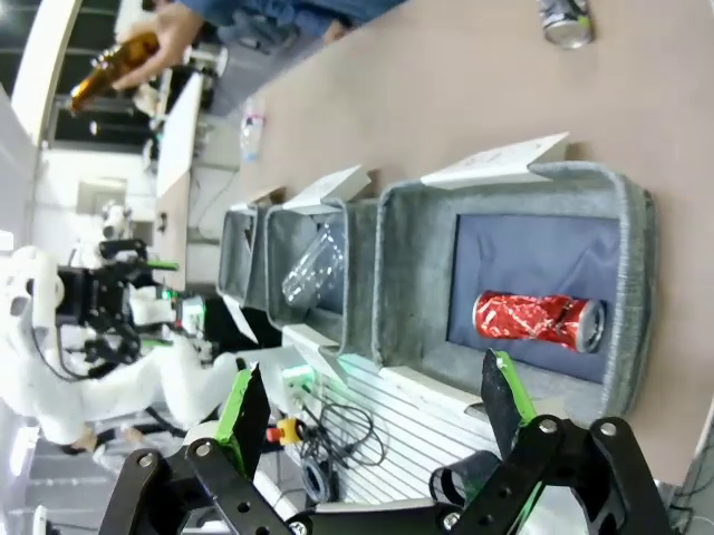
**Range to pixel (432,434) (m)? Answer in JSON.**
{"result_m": 0.721}

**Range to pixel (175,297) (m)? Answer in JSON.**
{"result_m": 2.015}

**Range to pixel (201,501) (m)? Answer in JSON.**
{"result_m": 0.095}

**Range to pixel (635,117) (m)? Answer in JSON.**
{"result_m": 0.305}

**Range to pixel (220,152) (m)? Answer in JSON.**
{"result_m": 2.912}

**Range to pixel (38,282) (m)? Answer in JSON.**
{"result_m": 0.322}

